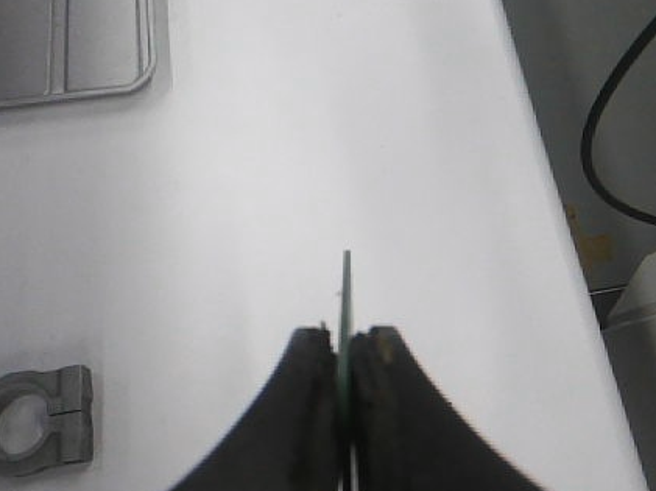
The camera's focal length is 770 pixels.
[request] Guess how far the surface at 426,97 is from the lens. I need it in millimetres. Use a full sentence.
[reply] Looking through the camera, the surface at 426,97 is about 368 mm away.
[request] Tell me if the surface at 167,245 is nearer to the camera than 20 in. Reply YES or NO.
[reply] YES
